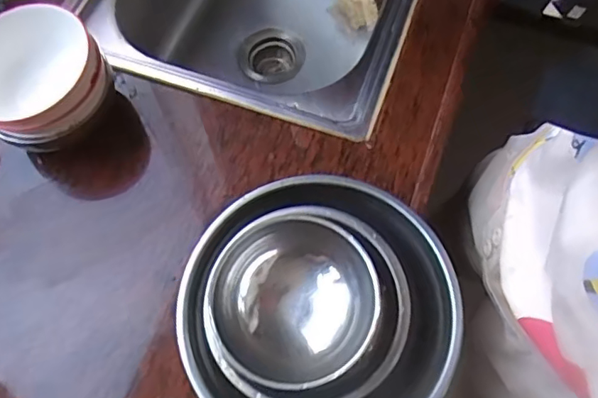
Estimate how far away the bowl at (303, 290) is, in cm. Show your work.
Endpoints: (288, 209), (288, 391)
Physical size ≈ 13.4 cm
Size in pixels = 391 - 209 = 182 px
Focal length ≈ 540 px
Distance = focal length * physical size / size in pixels = 540 * 13.4 / 182 = 39.8 cm
